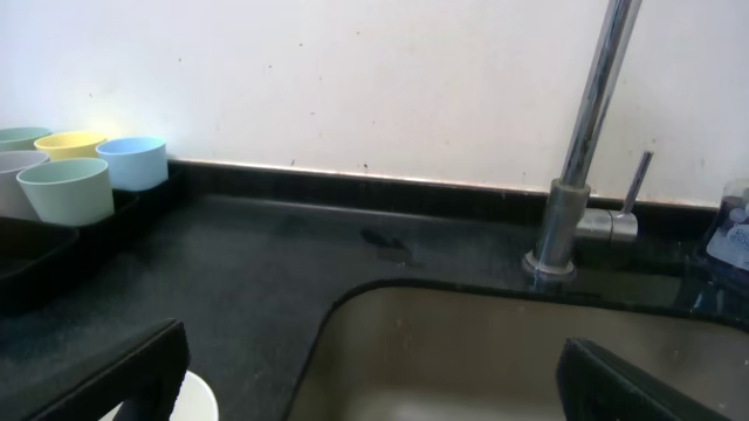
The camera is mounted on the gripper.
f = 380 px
Suppose someone exchanges the positions of the faucet and the green cup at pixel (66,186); where would the green cup sit relative to the faucet in the photo, right or left?

right

To make the centring error on the faucet worse, should the camera be rotated left or right?

left

Measured horizontally, which side edge of the photo is a shorter distance from the green cup: left or right?

left

